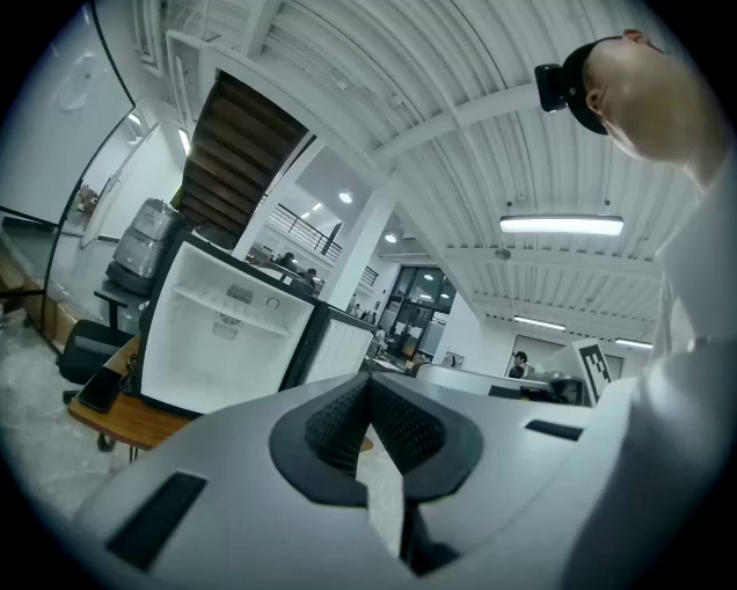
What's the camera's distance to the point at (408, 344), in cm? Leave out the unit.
447.3

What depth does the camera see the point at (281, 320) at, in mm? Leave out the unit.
623

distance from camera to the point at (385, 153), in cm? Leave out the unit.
146.0

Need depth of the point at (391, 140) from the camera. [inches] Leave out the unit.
54.0

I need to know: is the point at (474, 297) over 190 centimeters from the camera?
Yes.

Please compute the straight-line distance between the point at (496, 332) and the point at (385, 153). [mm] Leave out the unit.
5205

